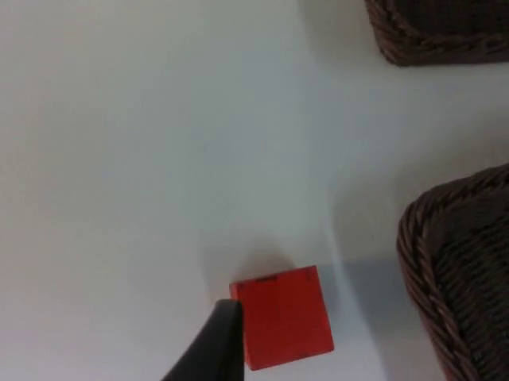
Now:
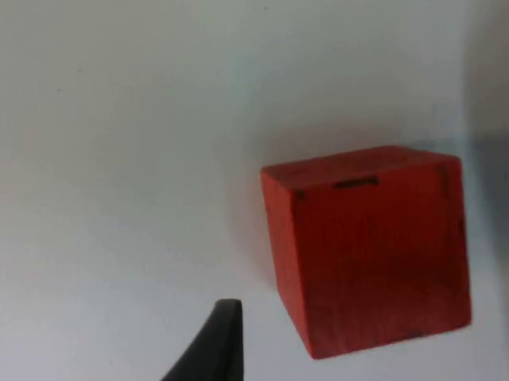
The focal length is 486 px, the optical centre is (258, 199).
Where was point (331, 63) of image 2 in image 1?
[262, 229]
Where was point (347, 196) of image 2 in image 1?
[263, 285]
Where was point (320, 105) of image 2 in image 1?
[258, 250]
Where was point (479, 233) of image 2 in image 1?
[357, 317]
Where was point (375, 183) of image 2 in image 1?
[276, 279]
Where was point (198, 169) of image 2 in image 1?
[195, 287]
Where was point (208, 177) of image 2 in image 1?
[201, 291]
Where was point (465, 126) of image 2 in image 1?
[338, 257]
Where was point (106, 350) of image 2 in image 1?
out of view
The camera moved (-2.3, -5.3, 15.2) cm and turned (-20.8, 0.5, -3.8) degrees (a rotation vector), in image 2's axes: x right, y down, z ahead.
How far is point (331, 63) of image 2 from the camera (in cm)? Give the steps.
In image 1: (262, 229)
Lens distortion: small
With the camera's turn undone = (262, 229) rotated by (20.8, -0.5, 3.8) degrees = (262, 48)
Shift in x = 262 − 331 = -69 px
Pixels from centre = 262 − 258 = 4 px
Depth = (focal length × move right − pixels from centre × move ahead) ÷ shift = (486 × (-2.3) − 4 × 15.2) ÷ (-69) = (-1117.8 − 60.8) ÷ (-69) = -1178.6 ÷ (-69) = 17.1 cm
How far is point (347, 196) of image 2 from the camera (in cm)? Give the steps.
In image 1: (263, 285)
Lens distortion: small
With the camera's turn undone = (263, 285) rotated by (20.8, -0.5, 3.8) degrees = (259, 107)
Shift in y = 107 − 196 = -89 px
Pixels from centre = 107 − 199 = -92 px
Depth = (focal length × move down − pixels from centre × move ahead) ÷ shift = (486 × (-5.3) − (-92) × 15.2) ÷ (-89) = (-2575.8 − (-1398.4)) ÷ (-89) = -1177.4 ÷ (-89) = 13.2 cm
